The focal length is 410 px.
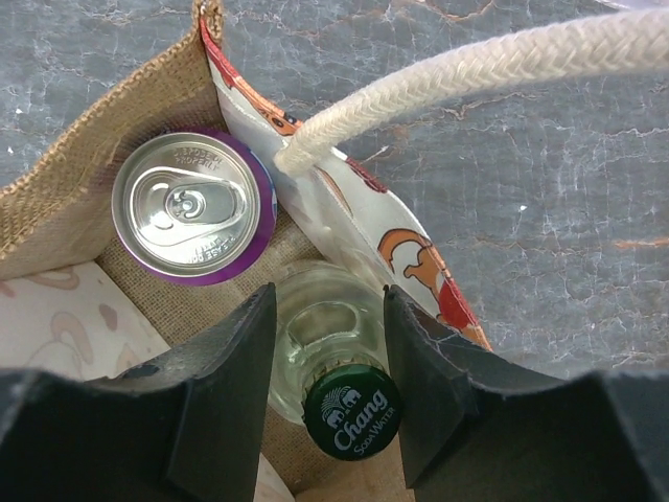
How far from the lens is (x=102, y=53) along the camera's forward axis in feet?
0.822

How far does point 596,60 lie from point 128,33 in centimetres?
27.6

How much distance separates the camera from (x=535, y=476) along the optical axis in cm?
4.9

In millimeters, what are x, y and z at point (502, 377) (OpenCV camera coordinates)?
(30, 22, 72)

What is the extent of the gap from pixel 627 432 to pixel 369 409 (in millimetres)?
80

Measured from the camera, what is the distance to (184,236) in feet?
0.500

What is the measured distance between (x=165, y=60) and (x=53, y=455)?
104 millimetres

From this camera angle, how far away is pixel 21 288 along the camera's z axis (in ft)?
0.544

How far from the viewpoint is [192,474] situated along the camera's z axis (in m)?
0.068

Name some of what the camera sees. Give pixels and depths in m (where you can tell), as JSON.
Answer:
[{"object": "canvas bag", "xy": [63, 198], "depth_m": 0.129}, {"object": "green-capped bottle", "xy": [351, 410], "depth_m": 0.107}, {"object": "rope handle", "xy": [470, 73]}, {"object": "purple can", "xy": [189, 204], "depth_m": 0.152}]

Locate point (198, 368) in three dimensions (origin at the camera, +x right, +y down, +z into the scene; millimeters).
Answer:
(-26, 22, 78)

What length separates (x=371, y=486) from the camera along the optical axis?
0.231 m

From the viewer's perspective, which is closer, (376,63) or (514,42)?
(514,42)

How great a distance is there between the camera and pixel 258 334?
0.380ft

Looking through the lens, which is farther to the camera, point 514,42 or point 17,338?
point 17,338

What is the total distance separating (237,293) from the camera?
0.871 ft

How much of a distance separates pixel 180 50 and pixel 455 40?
23.1 cm

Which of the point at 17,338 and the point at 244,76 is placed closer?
the point at 17,338
